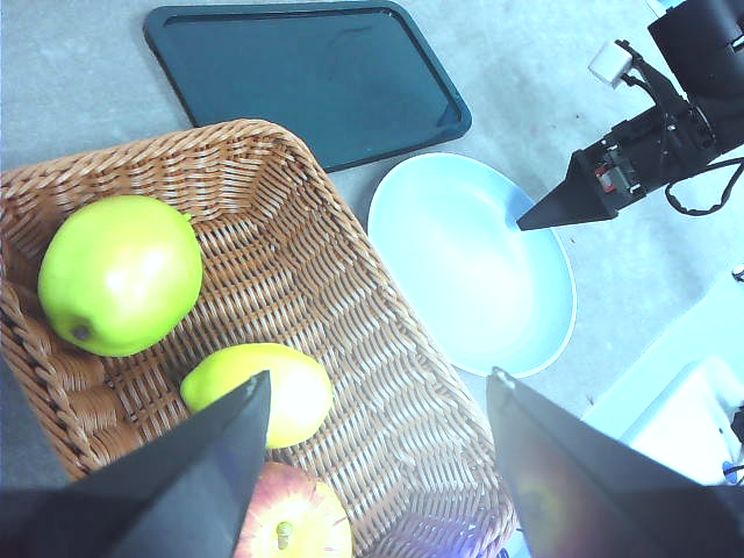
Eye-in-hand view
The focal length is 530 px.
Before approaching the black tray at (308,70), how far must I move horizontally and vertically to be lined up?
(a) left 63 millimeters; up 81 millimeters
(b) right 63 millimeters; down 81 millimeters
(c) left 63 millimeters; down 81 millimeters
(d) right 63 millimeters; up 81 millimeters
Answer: (a)
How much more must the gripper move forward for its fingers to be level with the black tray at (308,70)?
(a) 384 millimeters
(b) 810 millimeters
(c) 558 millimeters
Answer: (a)
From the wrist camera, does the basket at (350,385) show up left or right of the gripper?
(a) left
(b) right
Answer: (a)
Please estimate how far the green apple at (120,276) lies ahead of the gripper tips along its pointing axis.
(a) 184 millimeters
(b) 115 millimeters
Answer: (b)
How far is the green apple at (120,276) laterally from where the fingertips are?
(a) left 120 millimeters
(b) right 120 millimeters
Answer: (a)
